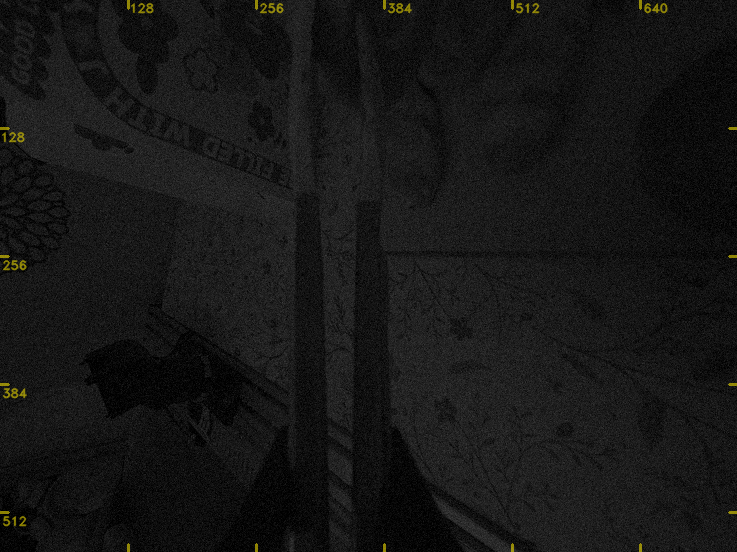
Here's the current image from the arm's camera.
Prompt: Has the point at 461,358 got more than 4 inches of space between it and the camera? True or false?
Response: true

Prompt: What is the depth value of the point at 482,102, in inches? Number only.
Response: 9.3

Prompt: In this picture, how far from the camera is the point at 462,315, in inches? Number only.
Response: 10.3

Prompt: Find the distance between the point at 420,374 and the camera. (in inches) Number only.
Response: 10.9

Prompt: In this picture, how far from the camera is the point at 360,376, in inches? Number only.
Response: 2.7

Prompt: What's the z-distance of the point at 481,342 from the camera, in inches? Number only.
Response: 9.9

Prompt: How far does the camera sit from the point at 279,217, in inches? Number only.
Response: 16.5

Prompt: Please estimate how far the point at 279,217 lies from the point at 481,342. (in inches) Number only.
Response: 11.8

